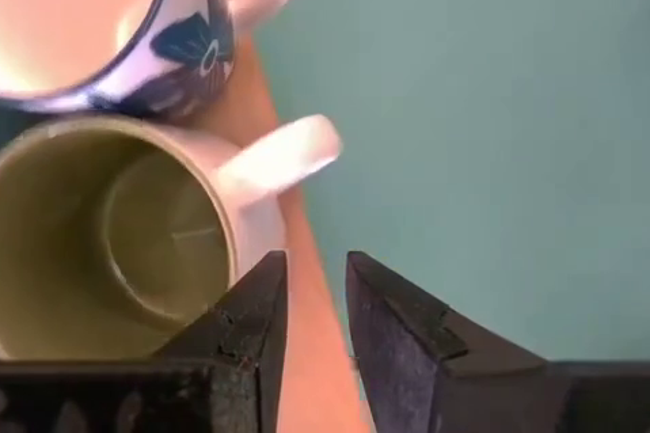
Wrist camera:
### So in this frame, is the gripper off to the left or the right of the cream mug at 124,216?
right

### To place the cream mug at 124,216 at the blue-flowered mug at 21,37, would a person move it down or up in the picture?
up

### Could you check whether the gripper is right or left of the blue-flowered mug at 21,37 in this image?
right

